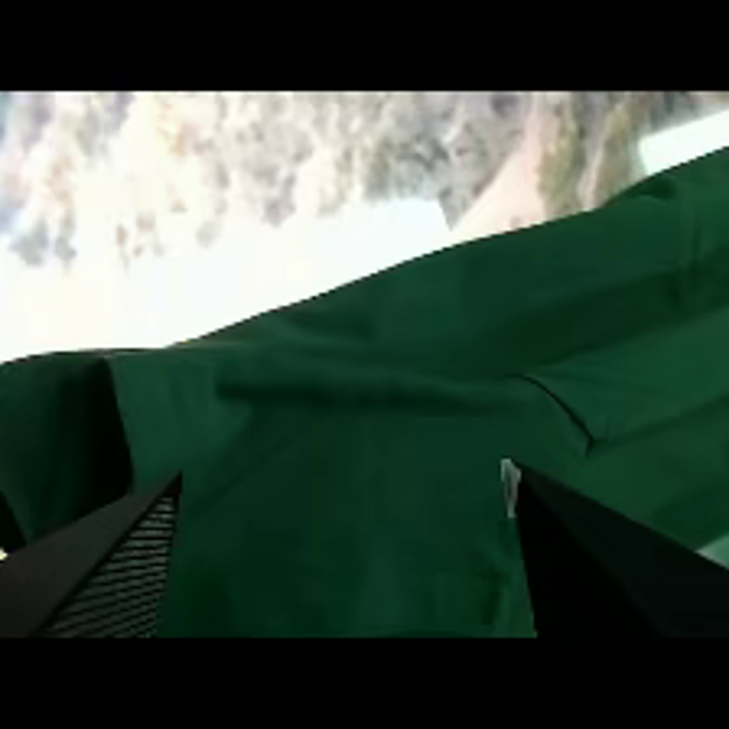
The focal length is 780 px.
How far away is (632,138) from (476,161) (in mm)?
100

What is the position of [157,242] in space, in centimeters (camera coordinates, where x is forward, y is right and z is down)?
(33.7, -7.7, -5.7)

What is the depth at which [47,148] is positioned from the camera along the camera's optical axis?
0.32 metres

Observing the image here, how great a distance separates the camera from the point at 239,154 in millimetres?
352

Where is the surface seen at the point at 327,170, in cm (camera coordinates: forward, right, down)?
(37.4, -0.5, -9.8)

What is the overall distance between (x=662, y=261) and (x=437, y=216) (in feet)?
0.38

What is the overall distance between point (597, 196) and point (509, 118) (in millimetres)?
64

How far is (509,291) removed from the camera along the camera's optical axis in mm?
365

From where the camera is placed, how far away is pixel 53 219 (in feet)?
1.06

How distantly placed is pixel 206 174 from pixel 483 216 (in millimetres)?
141

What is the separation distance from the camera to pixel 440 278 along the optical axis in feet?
1.17

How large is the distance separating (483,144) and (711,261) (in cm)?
13.3

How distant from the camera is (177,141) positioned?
34.3cm

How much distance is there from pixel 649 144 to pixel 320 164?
0.19 m

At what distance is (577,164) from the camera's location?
0.42 m

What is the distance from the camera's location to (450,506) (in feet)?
1.09

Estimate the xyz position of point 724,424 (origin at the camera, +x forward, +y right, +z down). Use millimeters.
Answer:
(396, 196, 25)

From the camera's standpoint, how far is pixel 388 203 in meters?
0.38
